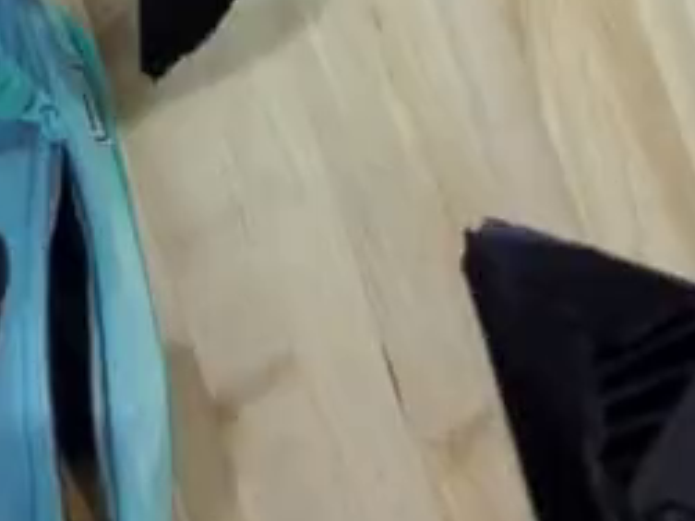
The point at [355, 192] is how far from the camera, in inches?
19.2

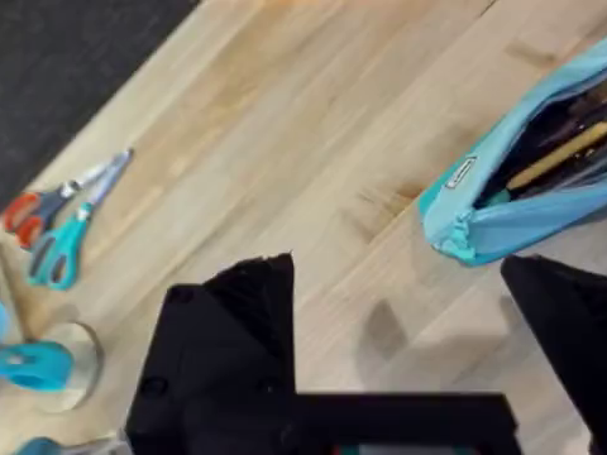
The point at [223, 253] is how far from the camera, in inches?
19.5

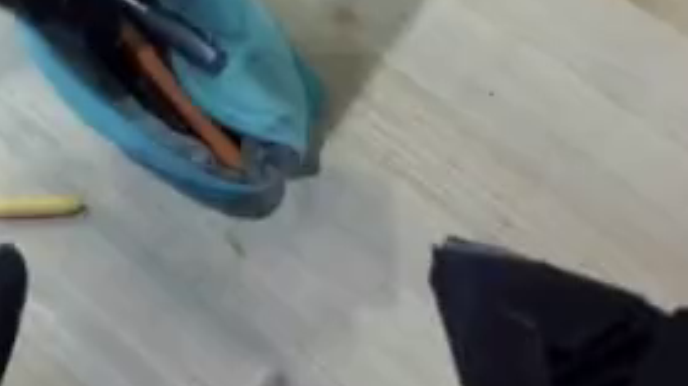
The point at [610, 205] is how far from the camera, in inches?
17.1

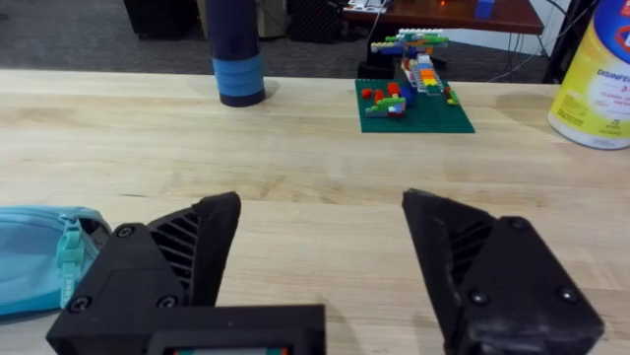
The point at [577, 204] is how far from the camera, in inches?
15.7

